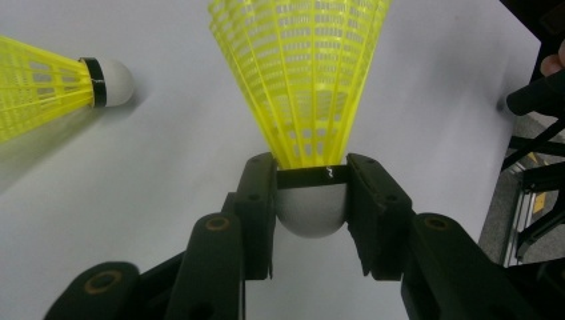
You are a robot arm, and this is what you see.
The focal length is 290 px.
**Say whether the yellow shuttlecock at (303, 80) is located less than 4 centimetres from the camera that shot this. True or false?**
False.

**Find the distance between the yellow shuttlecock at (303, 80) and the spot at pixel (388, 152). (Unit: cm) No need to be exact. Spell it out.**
Seventeen centimetres.

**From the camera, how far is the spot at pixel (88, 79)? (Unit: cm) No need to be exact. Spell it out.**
Fifteen centimetres.

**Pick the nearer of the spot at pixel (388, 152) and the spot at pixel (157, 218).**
The spot at pixel (157, 218).

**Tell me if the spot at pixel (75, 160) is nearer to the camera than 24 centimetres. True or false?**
True.

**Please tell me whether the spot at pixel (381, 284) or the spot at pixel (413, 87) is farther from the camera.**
The spot at pixel (413, 87).

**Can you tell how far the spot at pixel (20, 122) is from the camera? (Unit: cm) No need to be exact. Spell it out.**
Thirteen centimetres.

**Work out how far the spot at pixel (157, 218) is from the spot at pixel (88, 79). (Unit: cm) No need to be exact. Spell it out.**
Eight centimetres.

